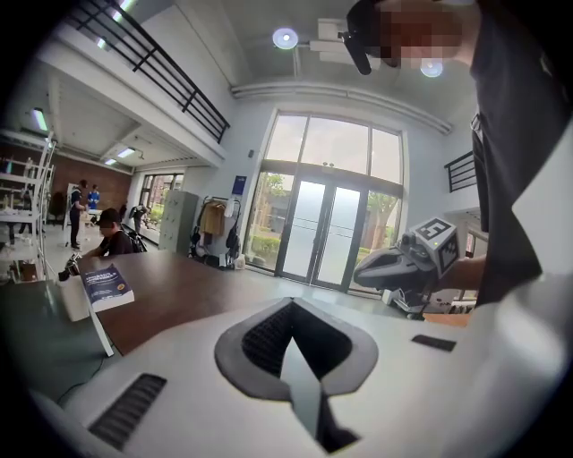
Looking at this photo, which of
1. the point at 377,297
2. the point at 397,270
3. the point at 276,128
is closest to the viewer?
the point at 397,270

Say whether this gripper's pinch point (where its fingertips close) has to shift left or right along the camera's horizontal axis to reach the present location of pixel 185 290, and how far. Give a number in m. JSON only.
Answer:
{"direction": "left", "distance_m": 0.541}

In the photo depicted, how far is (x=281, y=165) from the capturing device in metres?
3.146

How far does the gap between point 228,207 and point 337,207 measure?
7.776ft

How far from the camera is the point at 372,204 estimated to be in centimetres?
275.4

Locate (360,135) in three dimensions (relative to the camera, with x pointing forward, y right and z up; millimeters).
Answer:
(2810, 1809, 2424)

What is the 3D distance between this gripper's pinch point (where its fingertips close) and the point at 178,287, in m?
0.780

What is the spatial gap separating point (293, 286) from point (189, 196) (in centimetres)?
331.8

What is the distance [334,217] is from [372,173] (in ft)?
4.618

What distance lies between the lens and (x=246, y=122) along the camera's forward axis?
3.057 m

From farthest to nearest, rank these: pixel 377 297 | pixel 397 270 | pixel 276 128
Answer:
pixel 276 128 > pixel 377 297 > pixel 397 270

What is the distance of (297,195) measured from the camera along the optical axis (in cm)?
307.0

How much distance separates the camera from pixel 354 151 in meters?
2.844

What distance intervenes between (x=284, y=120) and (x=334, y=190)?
251.7cm

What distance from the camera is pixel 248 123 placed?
119.91 inches

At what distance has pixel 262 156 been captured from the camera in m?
3.187

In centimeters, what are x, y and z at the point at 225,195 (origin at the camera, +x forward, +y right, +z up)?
(305.0, -155.0, 84.7)

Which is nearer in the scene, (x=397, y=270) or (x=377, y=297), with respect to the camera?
(x=397, y=270)

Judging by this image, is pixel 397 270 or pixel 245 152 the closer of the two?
pixel 397 270

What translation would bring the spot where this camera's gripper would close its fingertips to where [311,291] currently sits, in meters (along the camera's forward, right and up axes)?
(2.562, 0.447, -1.220)

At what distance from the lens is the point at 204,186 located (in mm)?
3194

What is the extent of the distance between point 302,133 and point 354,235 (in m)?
2.884

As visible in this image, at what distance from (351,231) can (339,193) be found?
87.8 cm

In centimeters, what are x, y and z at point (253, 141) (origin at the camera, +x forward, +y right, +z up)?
(298.8, -88.7, 222.5)

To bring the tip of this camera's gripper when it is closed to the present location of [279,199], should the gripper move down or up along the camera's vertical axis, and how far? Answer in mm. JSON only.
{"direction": "up", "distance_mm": 800}

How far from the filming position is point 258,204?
10.689 feet

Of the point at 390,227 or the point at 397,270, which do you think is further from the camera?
the point at 390,227
